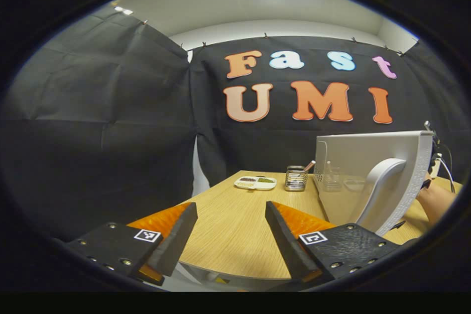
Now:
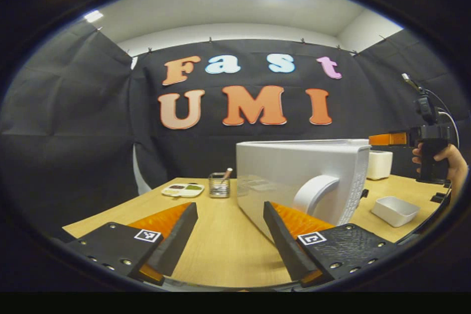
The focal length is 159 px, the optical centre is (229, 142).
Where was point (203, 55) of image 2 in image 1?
[263, 50]
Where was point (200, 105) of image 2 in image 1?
[269, 99]
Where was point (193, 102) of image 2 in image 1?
[261, 95]
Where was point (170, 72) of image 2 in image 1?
[232, 65]
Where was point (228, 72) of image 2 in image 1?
[292, 68]
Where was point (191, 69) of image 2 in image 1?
[254, 63]
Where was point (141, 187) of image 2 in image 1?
[197, 180]
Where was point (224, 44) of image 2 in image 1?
[281, 40]
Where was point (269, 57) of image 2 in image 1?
[329, 54]
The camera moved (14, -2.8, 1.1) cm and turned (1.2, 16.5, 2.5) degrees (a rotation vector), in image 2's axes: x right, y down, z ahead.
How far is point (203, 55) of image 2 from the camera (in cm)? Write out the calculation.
In image 1: (263, 50)
Lens distortion: too large to triangulate
Depth ~ 101.3 cm
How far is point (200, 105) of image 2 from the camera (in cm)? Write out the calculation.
In image 1: (269, 99)
Lens distortion: too large to triangulate
Depth ~ 99.3 cm
